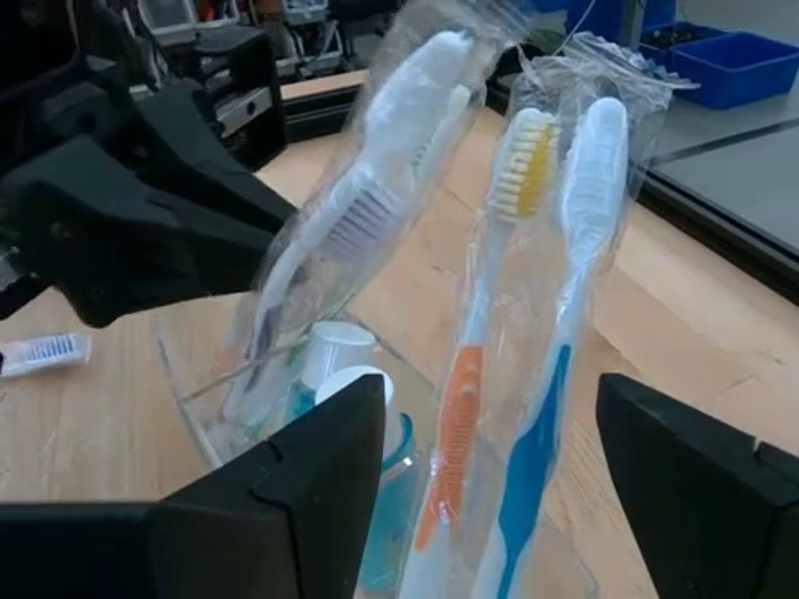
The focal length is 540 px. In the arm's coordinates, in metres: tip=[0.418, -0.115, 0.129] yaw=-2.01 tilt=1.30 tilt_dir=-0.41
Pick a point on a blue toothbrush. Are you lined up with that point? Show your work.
Blue toothbrush: at (571, 217)
Going straight down, the gripper lands at: (496, 534)
Error right in the picture ≈ 0.021 m
Error up in the picture ≈ 0.030 m
Picture right, in the arm's axes = (cos(yaw), sin(yaw)) = (cos(-2.01), sin(-2.01)) = (-0.425, -0.905)
Picture up, in the arm's axes = (-sin(yaw), cos(yaw)) = (0.905, -0.425)
Move = error right · picture right + error up · picture up = 0.021 · (-0.425, -0.905) + 0.030 · (0.905, -0.425) = (0.018, -0.032) m
Target = tip + move = (0.418, -0.115) + (0.018, -0.032) = (0.436, -0.147) m
Distance to move = √(0.018² + (-0.032)²) = 0.037 m
Lined up (within 0.02 m)? 0.037 ≥ 0.02, so no
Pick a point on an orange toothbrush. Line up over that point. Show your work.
Orange toothbrush: at (461, 415)
Going straight down, the gripper lands at: (496, 534)
Error right in the picture ≈ -0.007 m
Error up in the picture ≈ 0.026 m
Picture right, in the arm's axes = (cos(yaw), sin(yaw)) = (cos(-2.01), sin(-2.01)) = (-0.425, -0.905)
Picture up, in the arm's axes = (-sin(yaw), cos(yaw)) = (0.905, -0.425)
Move = error right · picture right + error up · picture up = -0.007 · (-0.425, -0.905) + 0.026 · (0.905, -0.425) = (0.027, -0.005) m
Target = tip + move = (0.418, -0.115) + (0.027, -0.005) = (0.445, -0.120) m
Distance to move = √(0.027² + (-0.005)²) = 0.027 m
Lined up before moving (within 0.02 m)? 0.027 ≥ 0.02, so no
